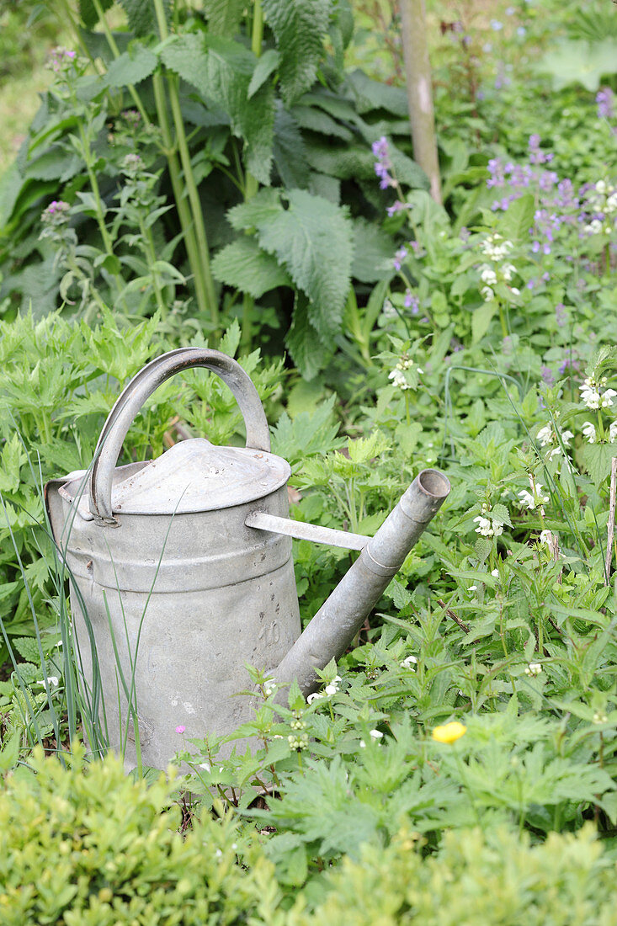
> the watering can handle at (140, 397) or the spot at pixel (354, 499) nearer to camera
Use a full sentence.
Between the watering can handle at (140, 397) and the spot at pixel (354, 499), the one closer to the camera is the watering can handle at (140, 397).
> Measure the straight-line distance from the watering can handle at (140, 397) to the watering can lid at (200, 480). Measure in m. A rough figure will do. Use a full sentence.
The direct distance between the watering can handle at (140, 397) and the watering can lid at (200, 480) works out to 0.1 m.
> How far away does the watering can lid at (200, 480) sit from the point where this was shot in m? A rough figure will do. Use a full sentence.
The camera sees the watering can lid at (200, 480) at a depth of 1.2 m.
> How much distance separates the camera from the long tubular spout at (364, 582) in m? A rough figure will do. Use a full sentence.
The camera is separated from the long tubular spout at (364, 582) by 1.2 m.
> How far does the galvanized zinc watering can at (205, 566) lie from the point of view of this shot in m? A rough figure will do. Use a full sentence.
The camera's distance to the galvanized zinc watering can at (205, 566) comes out to 1.2 m.
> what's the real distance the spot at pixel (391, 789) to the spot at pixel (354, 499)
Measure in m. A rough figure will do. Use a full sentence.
Between the spot at pixel (391, 789) and the spot at pixel (354, 499), the distance is 0.6 m.
